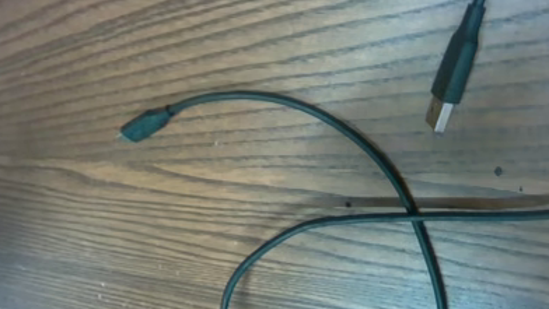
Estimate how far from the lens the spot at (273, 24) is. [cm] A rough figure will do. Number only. 21
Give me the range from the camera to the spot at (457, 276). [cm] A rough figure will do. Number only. 20
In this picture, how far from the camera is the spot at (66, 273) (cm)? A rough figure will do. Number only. 31
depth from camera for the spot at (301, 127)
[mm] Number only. 220
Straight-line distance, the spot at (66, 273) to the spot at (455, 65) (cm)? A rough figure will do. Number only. 28
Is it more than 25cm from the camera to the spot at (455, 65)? no
